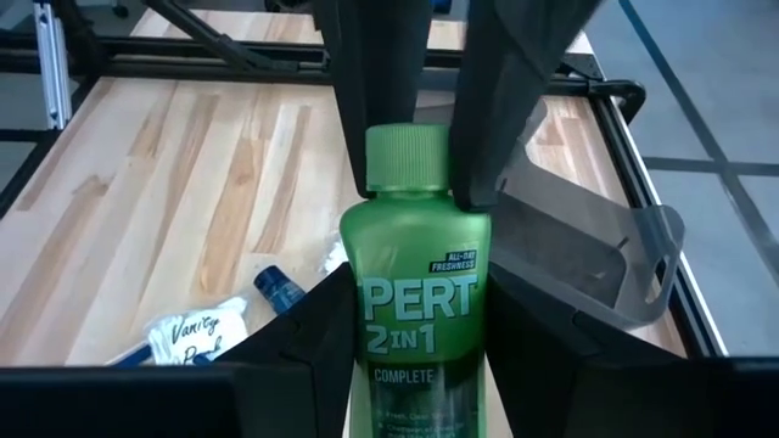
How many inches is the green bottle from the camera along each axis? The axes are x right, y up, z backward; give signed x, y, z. 0.2, -0.2, -3.5
